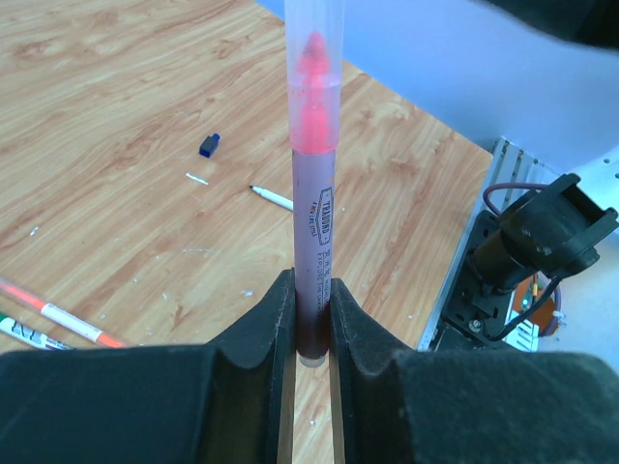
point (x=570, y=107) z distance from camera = 23 in.
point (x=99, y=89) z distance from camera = 17 in.
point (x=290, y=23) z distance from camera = 3 in.
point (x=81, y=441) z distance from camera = 1 in.
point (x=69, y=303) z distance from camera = 12 in.
